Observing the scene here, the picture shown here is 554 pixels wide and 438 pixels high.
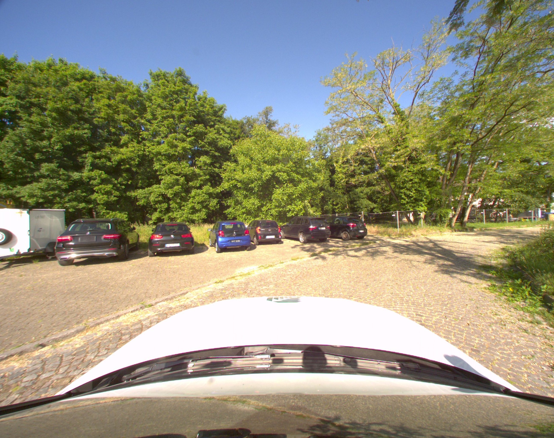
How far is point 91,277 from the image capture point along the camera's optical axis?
569 cm

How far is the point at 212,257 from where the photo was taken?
26.9 feet

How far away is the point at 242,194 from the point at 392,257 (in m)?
15.8

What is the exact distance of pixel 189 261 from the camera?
7.65 metres

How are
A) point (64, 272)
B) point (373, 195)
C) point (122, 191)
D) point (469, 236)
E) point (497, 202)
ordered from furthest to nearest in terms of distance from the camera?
point (373, 195)
point (497, 202)
point (122, 191)
point (469, 236)
point (64, 272)

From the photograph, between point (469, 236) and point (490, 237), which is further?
point (469, 236)

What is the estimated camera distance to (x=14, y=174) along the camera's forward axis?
14906 millimetres

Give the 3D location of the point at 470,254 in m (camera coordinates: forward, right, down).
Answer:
(8.15, 7.44, 1.43)

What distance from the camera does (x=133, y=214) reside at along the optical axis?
2107 cm

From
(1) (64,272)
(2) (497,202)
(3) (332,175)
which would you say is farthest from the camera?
(3) (332,175)

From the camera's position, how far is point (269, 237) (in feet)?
39.4

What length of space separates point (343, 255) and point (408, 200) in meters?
13.6

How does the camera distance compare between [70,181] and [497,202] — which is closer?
[70,181]

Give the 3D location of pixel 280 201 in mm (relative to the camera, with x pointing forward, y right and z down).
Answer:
(19097, -79, -1478)

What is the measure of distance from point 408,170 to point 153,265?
19.6 metres

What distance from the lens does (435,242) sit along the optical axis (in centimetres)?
1192

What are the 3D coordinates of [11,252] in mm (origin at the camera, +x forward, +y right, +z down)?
(7324, -9531, 1206)

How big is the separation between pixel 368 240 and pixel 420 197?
7.80 meters

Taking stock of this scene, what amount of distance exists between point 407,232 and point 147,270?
17.6 m

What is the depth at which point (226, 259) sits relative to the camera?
799cm

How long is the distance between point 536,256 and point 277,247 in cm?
906

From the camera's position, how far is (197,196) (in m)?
20.7
